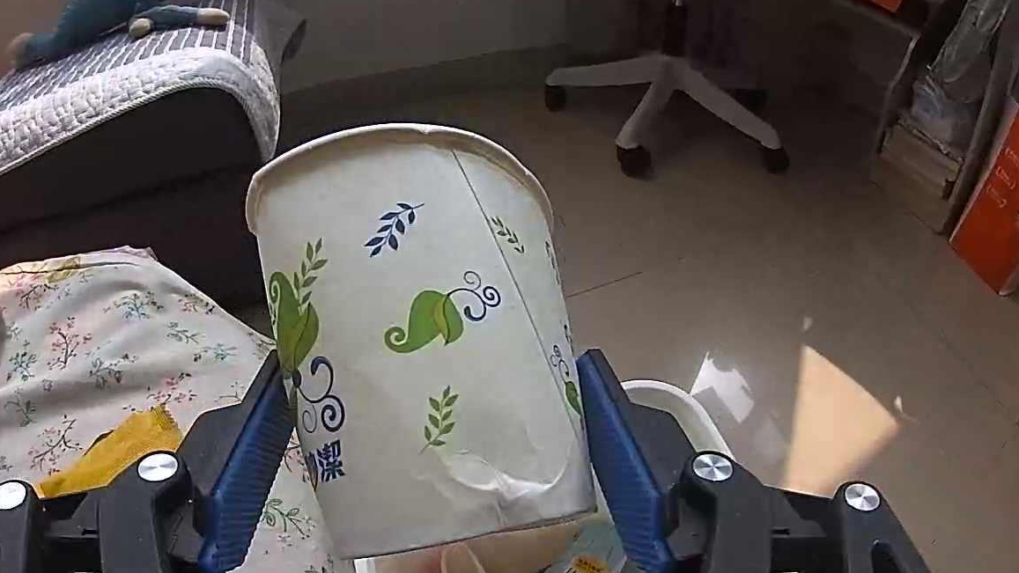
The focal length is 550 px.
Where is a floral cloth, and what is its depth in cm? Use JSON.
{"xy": [108, 334], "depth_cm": 38.4}
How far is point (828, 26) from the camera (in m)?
1.102
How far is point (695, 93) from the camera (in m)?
1.026
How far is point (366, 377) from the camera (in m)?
0.088
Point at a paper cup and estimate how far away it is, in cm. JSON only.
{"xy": [417, 305], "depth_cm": 9.3}
